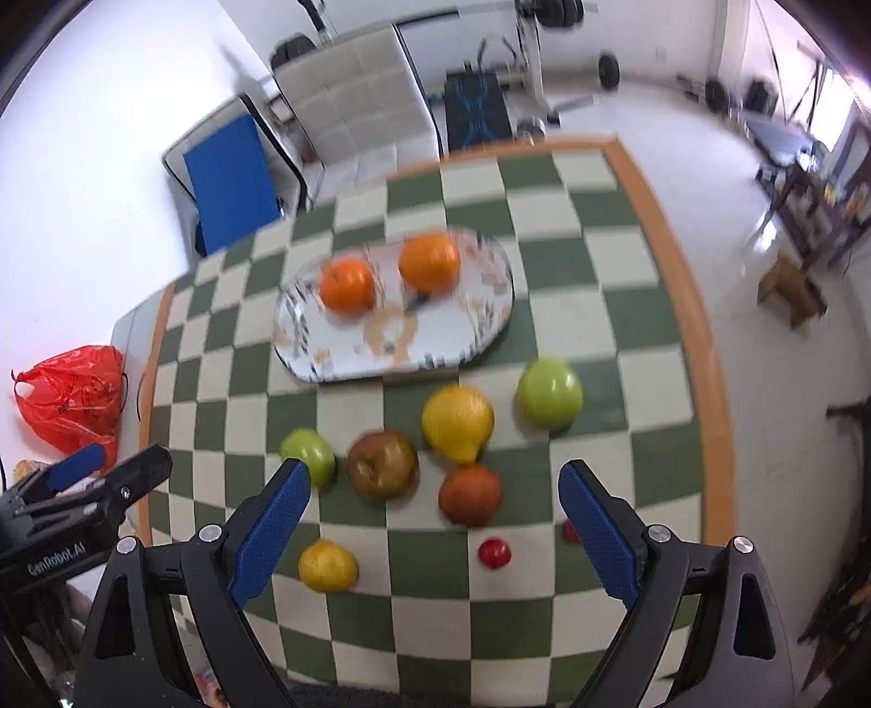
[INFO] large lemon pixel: 458,420
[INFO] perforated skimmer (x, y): Perforated skimmer not visible
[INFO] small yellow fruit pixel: 327,566
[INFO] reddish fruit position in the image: 470,495
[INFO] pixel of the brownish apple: 383,464
